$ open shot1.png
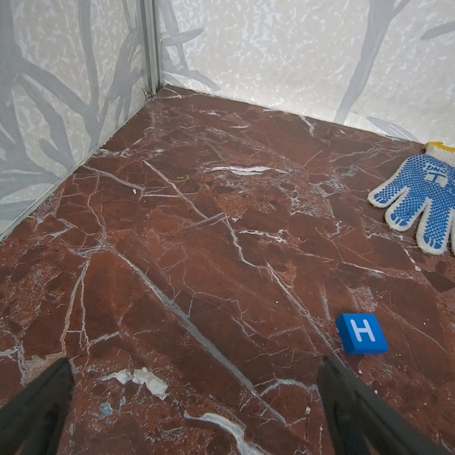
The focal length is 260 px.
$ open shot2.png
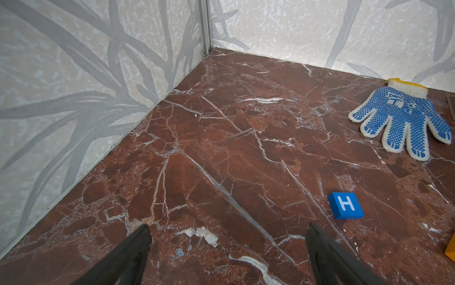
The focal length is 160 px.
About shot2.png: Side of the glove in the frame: right.
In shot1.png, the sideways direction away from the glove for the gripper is left.
